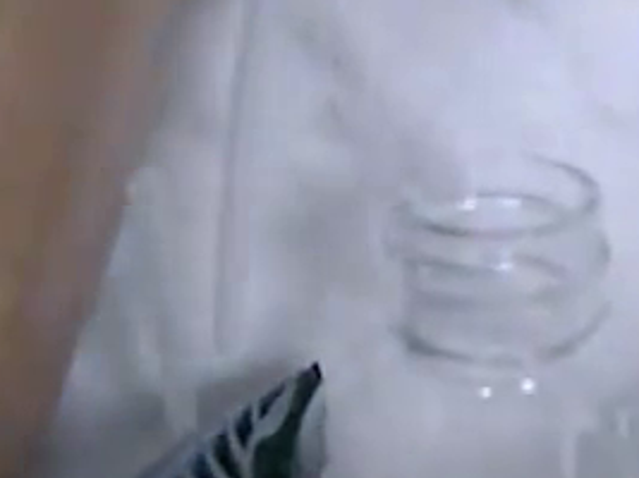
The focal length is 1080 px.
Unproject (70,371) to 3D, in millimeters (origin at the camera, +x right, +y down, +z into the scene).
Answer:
(-29, 16, 133)

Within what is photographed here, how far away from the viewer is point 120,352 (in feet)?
0.430

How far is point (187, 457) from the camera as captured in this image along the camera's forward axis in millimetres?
111

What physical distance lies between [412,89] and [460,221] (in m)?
0.016

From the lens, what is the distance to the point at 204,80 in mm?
116

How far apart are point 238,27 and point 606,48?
0.038 metres

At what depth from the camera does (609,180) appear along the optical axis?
0.116 m

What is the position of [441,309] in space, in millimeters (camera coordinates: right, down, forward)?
(14, 8, 123)

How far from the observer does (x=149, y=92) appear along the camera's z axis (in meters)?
0.117

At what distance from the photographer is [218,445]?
0.113 metres

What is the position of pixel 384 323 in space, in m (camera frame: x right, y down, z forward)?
(0.008, 0.010, 0.126)

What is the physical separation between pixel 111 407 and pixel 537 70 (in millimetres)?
65

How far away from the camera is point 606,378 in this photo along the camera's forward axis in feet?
0.394

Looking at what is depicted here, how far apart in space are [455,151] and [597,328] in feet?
0.086

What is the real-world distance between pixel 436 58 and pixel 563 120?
15mm

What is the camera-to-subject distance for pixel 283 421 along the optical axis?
118 millimetres

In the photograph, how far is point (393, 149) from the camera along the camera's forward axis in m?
0.117
